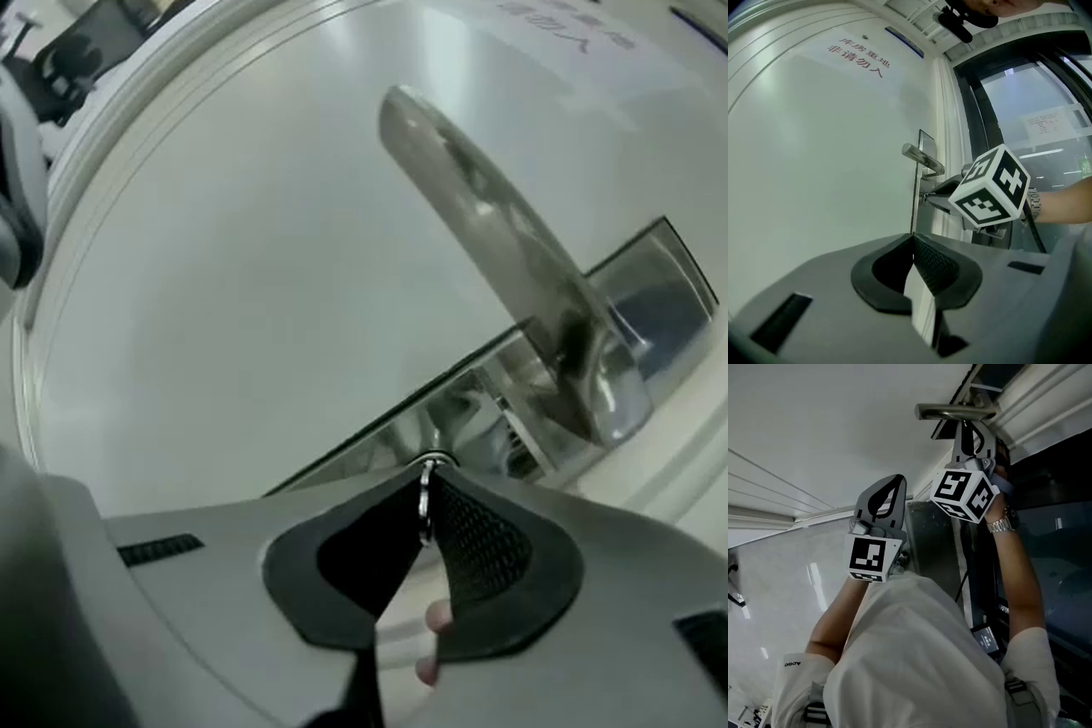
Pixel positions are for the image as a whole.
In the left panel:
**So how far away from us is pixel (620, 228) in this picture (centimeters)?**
8.2 centimeters

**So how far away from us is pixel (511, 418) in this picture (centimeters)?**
10.0 centimeters

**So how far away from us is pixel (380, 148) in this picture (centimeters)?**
13.3 centimeters

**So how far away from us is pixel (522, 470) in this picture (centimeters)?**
9.7 centimeters

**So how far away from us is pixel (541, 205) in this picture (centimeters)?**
9.9 centimeters

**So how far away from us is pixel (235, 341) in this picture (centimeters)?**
16.5 centimeters

